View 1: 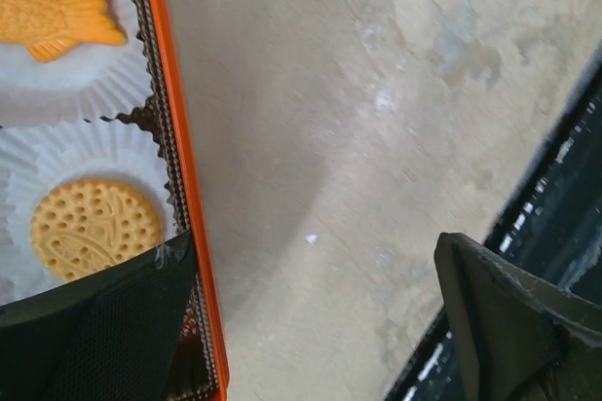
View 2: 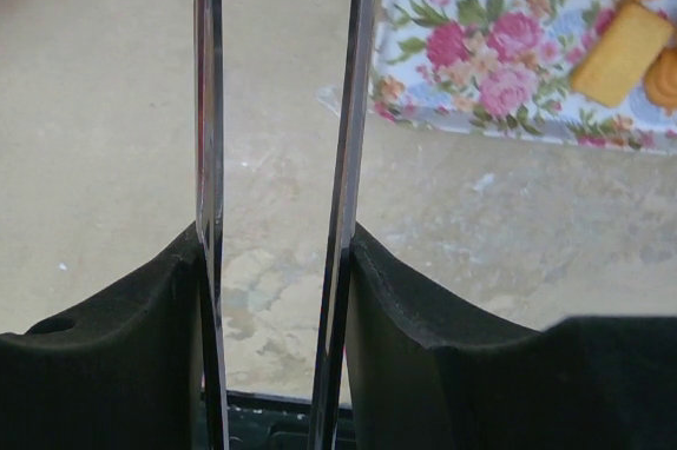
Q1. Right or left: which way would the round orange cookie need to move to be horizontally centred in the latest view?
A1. Left.

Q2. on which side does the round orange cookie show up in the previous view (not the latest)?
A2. Left.

